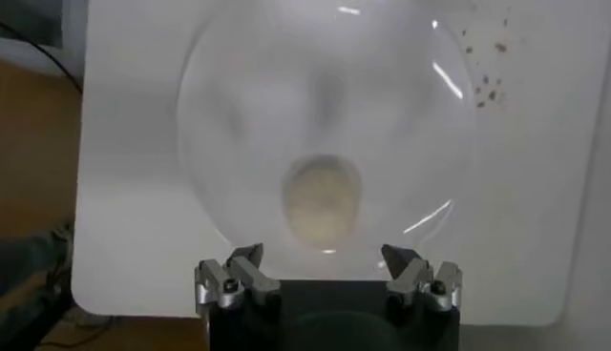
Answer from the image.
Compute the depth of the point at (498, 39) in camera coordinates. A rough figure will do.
15 in.

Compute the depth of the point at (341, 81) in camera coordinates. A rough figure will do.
13 in.

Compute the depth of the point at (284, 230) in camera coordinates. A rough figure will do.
13 in.

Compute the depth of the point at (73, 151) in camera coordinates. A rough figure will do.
39 in.

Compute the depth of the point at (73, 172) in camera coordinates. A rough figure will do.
39 in.

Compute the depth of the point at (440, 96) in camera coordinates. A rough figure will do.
14 in.

